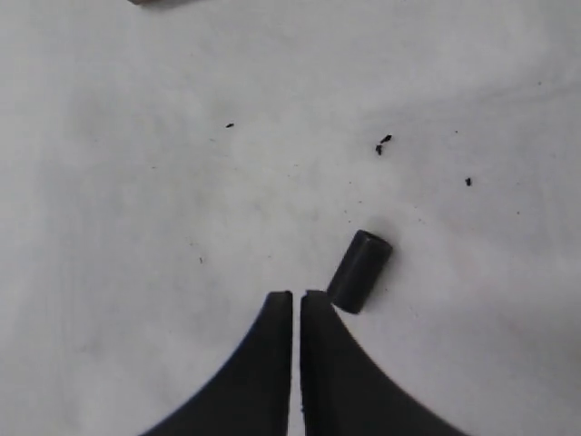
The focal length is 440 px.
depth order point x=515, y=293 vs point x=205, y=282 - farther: point x=205, y=282
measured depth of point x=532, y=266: 181mm
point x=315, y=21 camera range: 224mm
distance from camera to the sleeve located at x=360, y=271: 195mm
